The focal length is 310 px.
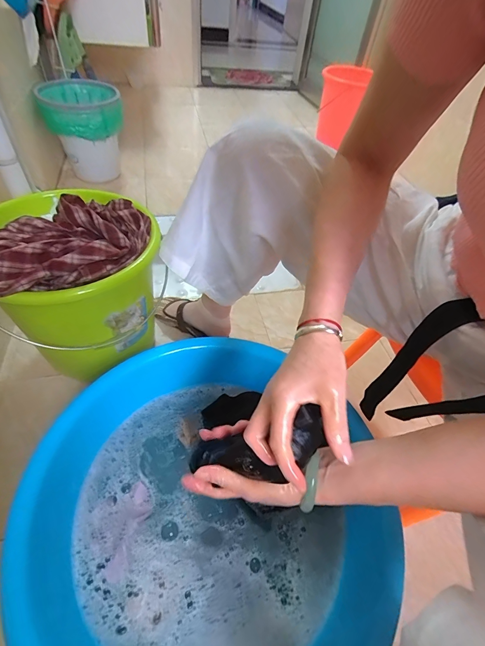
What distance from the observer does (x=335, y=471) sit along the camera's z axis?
1.024 feet

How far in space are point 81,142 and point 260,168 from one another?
0.93m

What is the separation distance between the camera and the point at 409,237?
0.42m

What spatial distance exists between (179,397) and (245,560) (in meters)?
0.29

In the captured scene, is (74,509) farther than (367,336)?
No

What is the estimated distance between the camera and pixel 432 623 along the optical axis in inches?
9.32

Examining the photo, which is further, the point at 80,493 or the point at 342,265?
the point at 80,493

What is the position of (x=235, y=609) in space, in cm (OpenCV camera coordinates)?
(-1.0, 38.9, 42.7)

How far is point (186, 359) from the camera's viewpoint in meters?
0.58

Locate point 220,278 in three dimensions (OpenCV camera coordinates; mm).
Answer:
(-43, -87, 619)

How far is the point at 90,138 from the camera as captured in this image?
1.06 meters

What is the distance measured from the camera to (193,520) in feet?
1.59

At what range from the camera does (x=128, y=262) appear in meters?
0.51

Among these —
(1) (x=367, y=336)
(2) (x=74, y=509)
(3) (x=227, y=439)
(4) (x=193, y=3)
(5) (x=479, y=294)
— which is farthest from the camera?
(4) (x=193, y=3)

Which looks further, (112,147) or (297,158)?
(112,147)

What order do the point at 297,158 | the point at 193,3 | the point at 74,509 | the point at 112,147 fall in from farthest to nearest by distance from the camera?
the point at 193,3
the point at 112,147
the point at 74,509
the point at 297,158

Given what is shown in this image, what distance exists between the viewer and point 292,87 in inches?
89.06

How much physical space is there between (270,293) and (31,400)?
25.38 inches

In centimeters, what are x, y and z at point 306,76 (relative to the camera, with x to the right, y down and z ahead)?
(43.3, -167.1, 212.1)

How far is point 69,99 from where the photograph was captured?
1059mm

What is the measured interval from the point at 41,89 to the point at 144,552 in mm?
1373

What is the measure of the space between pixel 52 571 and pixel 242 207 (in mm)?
567

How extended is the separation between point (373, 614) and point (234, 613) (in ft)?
0.59
